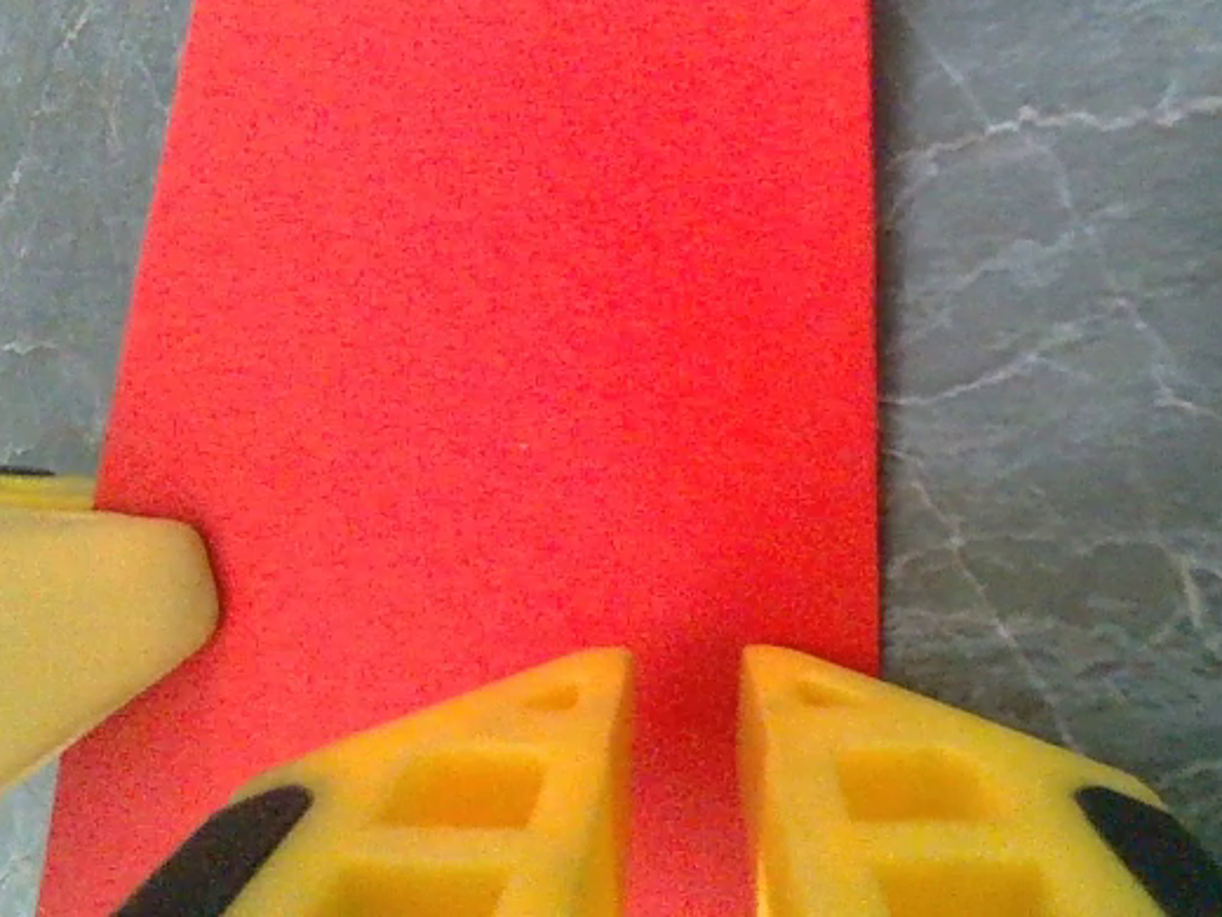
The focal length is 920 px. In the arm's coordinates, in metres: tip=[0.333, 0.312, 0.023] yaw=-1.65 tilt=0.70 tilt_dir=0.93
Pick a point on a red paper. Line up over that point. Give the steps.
Red paper: pixel (515, 212)
Going straight down, the gripper lands at: (692, 690)
Error right in the picture ≈ -0.022 m
Error up in the picture ≈ 0.049 m
Picture right, in the arm's axes = (cos(yaw), sin(yaw)) = (cos(-1.65), sin(-1.65)) = (-0.079, -0.997)
Picture up, in the arm's axes = (-sin(yaw), cos(yaw)) = (0.997, -0.079)
Move = error right · picture right + error up · picture up = -0.022 · (-0.079, -0.997) + 0.049 · (0.997, -0.079) = (0.051, 0.018) m
Target = tip + move = (0.333, 0.312) + (0.051, 0.018) = (0.384, 0.330) m
Length of the move = √(0.051² + 0.018²) = 0.054 m
Lined up before the move (within 0.02 m)? 0.054 ≥ 0.02, so no
